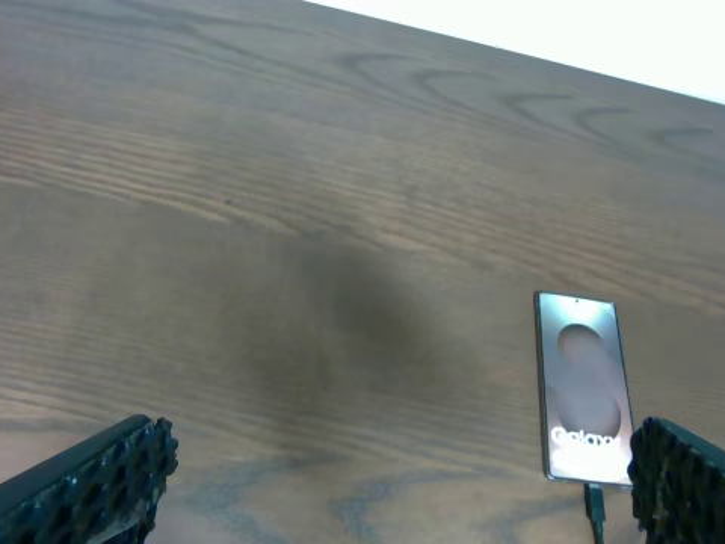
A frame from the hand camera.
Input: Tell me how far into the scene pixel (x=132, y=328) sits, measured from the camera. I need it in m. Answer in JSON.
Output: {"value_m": 0.38}
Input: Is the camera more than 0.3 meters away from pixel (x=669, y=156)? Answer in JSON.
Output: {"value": true}
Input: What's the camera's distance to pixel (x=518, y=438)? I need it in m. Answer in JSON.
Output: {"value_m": 0.37}
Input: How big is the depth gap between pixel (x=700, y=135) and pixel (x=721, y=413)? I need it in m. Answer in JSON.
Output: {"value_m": 0.19}
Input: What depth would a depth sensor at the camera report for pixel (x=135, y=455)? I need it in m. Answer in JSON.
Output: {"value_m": 0.09}
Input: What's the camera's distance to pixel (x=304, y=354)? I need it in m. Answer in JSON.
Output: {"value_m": 0.39}
